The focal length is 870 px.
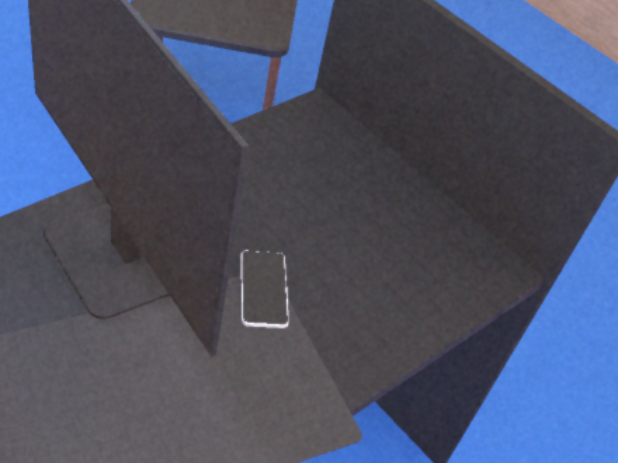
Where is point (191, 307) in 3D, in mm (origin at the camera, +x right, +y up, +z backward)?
(-159, -104, -1173)

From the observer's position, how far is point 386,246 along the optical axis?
153.7 cm

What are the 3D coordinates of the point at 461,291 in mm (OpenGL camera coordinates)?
(260, -102, -1493)

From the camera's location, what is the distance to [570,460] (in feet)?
6.936

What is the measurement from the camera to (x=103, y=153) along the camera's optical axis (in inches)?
50.37

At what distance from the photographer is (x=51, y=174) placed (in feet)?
8.121

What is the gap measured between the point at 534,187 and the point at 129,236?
68.0 cm

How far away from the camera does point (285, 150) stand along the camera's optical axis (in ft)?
5.465

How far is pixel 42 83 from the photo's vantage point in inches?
56.06

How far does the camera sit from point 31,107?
2658 mm

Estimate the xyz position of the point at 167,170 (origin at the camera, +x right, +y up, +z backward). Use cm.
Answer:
(-17.8, 7.7, -109.0)

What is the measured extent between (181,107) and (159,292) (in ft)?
1.469

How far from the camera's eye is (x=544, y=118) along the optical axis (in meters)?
1.416

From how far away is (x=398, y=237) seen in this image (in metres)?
1.556
